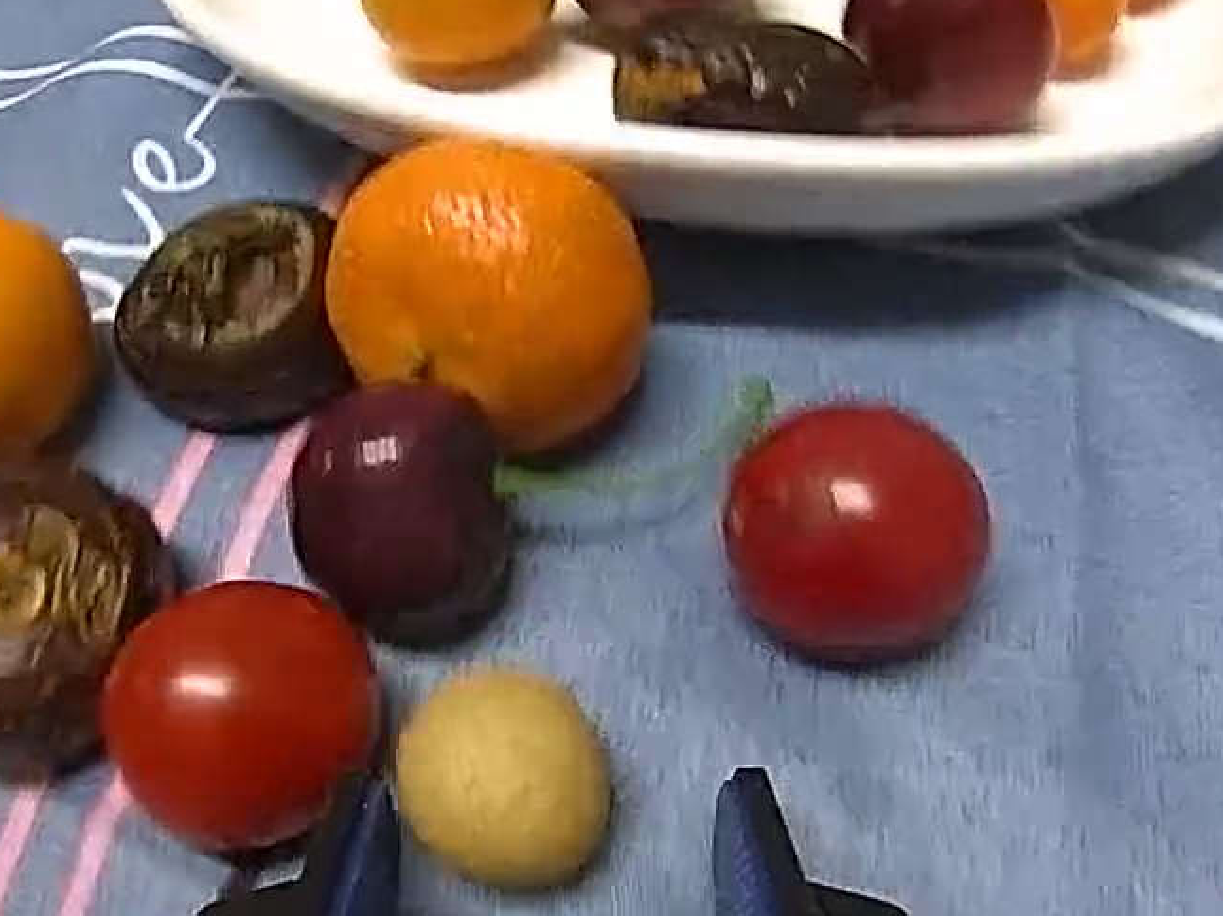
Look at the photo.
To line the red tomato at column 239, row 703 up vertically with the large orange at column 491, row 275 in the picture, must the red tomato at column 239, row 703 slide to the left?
no

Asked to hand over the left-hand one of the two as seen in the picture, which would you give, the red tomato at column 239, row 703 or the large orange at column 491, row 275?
the red tomato

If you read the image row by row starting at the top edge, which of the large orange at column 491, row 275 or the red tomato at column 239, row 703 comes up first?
the large orange

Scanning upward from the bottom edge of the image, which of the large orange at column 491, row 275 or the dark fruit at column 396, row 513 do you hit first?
the dark fruit

